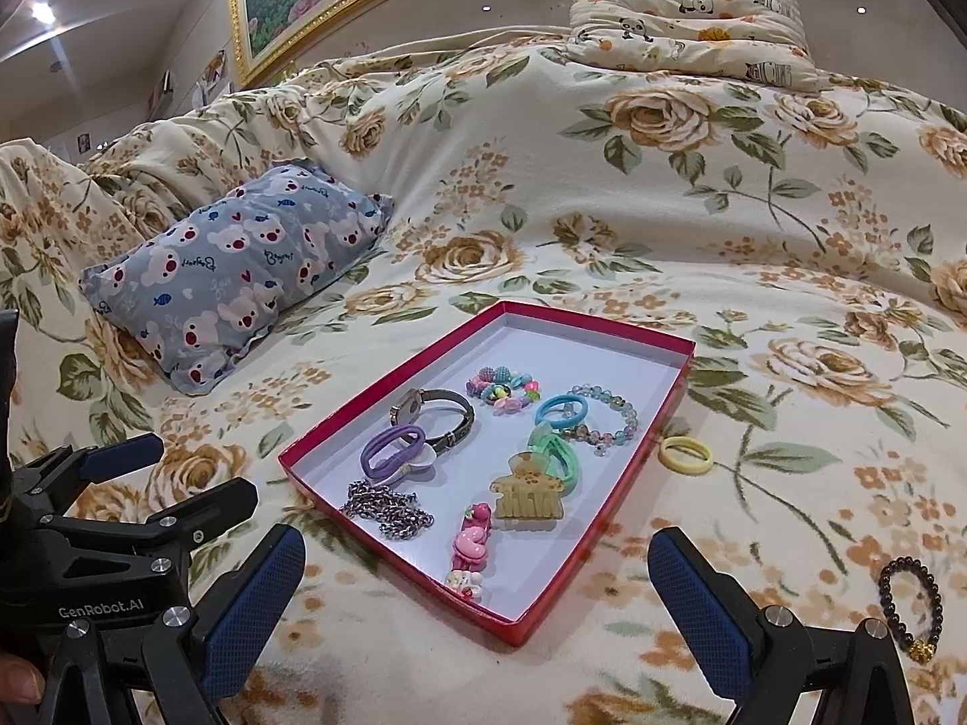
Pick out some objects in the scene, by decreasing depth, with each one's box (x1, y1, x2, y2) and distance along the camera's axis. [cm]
blue patterned pillow: [81, 159, 393, 394]; 51.1 cm
colorful bead bracelet: [466, 366, 541, 414]; 34.1 cm
wristwatch: [389, 388, 475, 455]; 32.3 cm
purple hair tie: [360, 425, 425, 482]; 29.5 cm
colorful bead bracelet: [561, 385, 639, 455]; 28.9 cm
green hair tie: [528, 422, 580, 496]; 27.0 cm
yellow hair tie: [658, 436, 714, 476]; 26.1 cm
silver metal chain: [342, 480, 434, 541]; 24.9 cm
beige hair claw clip: [490, 451, 564, 520]; 22.5 cm
pink hair clip: [446, 503, 492, 602]; 21.2 cm
red shallow box: [279, 302, 695, 646]; 21.2 cm

